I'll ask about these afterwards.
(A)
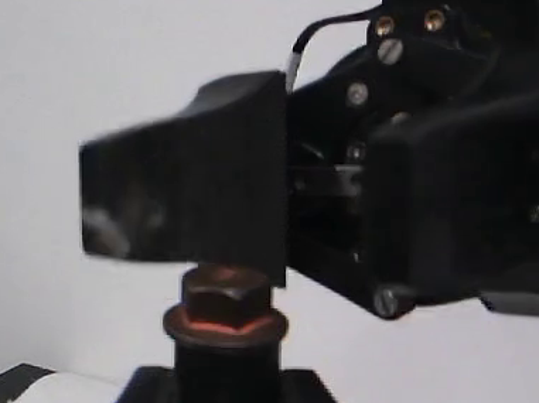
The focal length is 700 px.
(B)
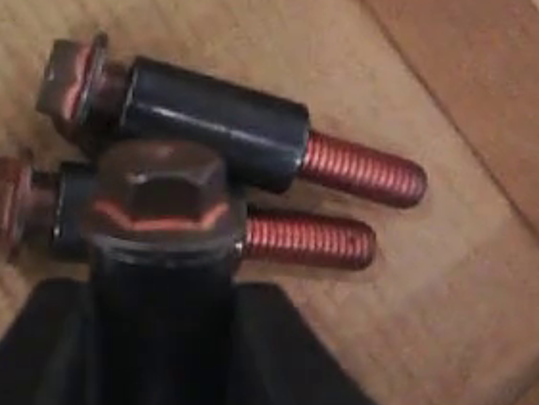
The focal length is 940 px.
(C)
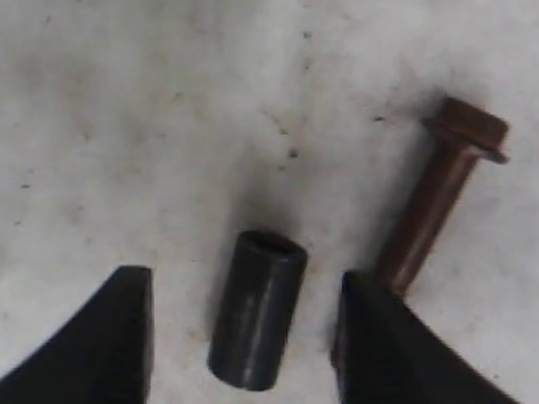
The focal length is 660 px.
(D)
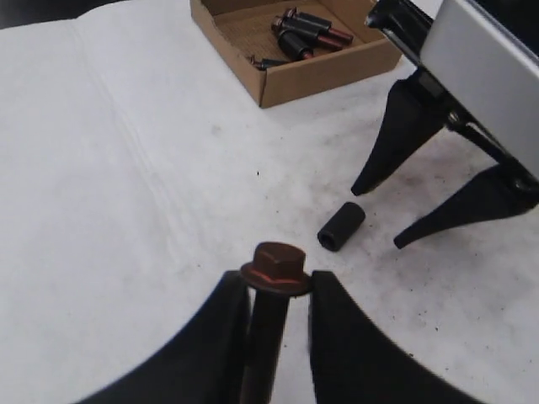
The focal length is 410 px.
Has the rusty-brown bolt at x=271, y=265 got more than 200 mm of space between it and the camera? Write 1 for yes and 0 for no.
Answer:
0
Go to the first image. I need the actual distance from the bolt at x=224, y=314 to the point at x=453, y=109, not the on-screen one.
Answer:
58 mm.
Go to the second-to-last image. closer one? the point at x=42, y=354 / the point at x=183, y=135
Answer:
The point at x=42, y=354.
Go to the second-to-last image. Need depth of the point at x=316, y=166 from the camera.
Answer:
168 mm.
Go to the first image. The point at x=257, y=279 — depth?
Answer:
114 mm.
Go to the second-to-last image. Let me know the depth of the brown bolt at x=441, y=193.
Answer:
159 mm.
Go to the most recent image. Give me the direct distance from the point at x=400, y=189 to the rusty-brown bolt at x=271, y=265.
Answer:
234 mm.
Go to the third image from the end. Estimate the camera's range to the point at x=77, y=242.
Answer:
163 mm.
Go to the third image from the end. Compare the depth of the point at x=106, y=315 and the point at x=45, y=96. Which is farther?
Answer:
The point at x=45, y=96.
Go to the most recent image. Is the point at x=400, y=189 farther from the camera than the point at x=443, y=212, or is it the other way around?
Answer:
The point at x=400, y=189.
